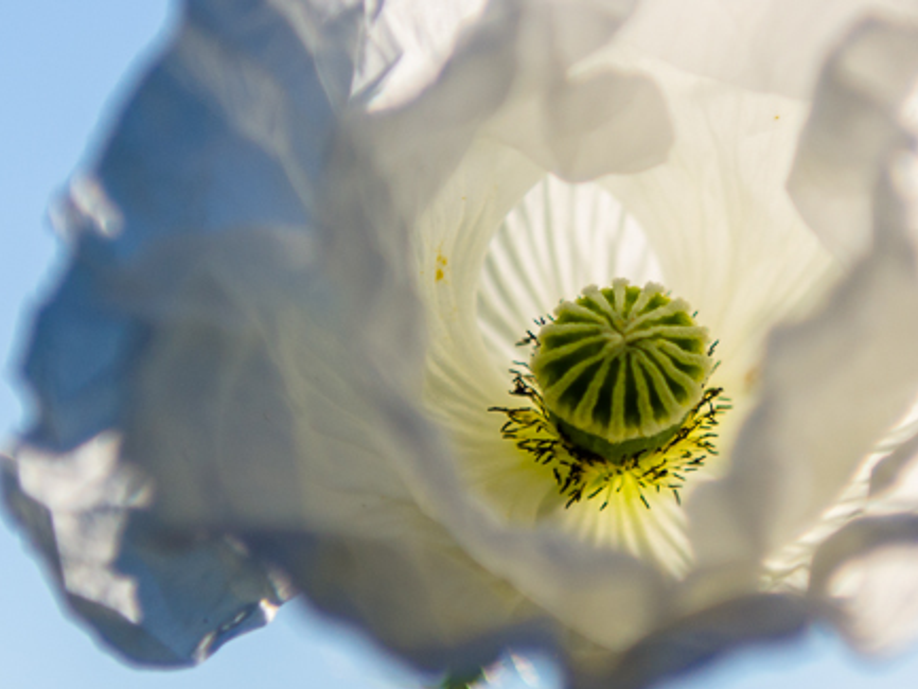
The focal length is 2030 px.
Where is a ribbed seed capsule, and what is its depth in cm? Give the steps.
Pixel: (622, 367)
Edges: (552, 418), (692, 314)
Apparent size = sqrt((692 - 552)**2 + (418 - 314)**2) = 174 px
True size ~ 1.2 cm
Distance = focal length * true size / apparent size = 2030 * 1.2 / 174 = 14.0 cm
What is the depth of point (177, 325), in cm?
11.8
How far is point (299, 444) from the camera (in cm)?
11.6
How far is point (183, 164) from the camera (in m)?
0.117
